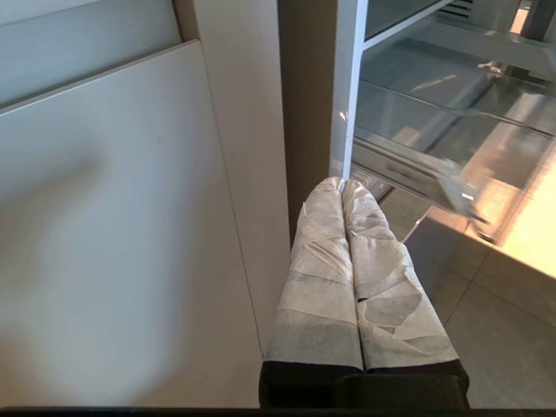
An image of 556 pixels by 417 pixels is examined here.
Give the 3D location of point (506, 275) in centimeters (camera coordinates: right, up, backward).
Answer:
(75.5, -22.3, -117.4)

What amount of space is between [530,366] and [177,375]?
107.1 cm

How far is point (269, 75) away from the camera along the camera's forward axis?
24.4cm

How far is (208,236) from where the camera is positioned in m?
0.270

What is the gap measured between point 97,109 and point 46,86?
20 mm

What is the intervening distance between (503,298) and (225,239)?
1153 mm

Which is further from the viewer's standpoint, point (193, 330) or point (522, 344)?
point (522, 344)

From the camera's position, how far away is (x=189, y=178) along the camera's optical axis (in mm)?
233

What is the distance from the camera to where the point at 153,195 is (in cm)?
21.8

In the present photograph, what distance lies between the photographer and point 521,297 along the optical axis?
3.675 ft

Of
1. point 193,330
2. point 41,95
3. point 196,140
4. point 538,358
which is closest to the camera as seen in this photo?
point 41,95

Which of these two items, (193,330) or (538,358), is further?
(538,358)

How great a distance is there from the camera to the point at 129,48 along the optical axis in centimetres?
17.7

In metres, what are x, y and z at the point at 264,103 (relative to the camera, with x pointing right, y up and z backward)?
(-0.008, 0.070, -0.255)

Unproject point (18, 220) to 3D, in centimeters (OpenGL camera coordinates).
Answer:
(-11.1, -0.5, -16.9)

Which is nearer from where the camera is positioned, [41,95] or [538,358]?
[41,95]

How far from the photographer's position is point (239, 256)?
31.4cm

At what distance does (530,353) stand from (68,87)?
1.255 meters

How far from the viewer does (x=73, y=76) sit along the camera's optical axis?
16.4cm

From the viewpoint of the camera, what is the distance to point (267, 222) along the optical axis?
329mm

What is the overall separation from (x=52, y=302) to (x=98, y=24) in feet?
0.447

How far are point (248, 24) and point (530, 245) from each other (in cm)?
139.1

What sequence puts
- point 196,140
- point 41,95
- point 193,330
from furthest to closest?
point 193,330 > point 196,140 > point 41,95
